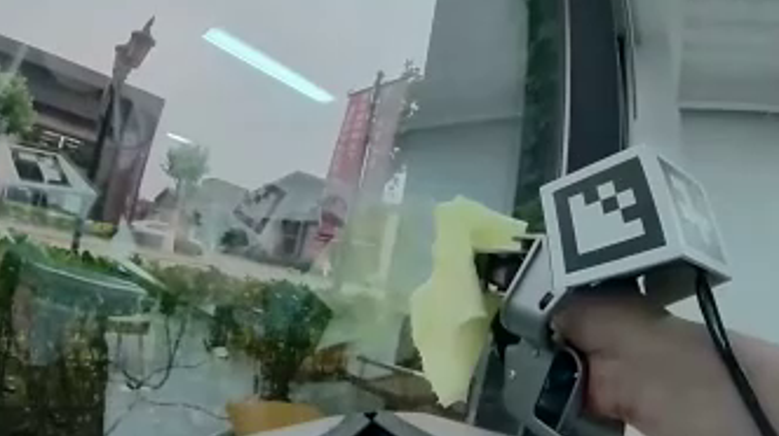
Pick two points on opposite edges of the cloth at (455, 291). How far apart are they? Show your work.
True size: about 15.5 cm
Opposite edges: (425, 377), (486, 207)
Apparent size = sqrt((486 - 425)^2 + (377 - 207)^2) = 181 px
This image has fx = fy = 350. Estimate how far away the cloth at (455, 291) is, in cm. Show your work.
Distance from the camera = focal length * true size / apparent size = 350 * 15.5 / 181 = 30.0 cm
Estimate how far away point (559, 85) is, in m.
0.747
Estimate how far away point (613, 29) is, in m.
0.714
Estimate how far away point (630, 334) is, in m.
0.159
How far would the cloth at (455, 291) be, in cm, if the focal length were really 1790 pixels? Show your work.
Distance from the camera = focal length * true size / apparent size = 1790 * 15.5 / 181 = 153.3 cm
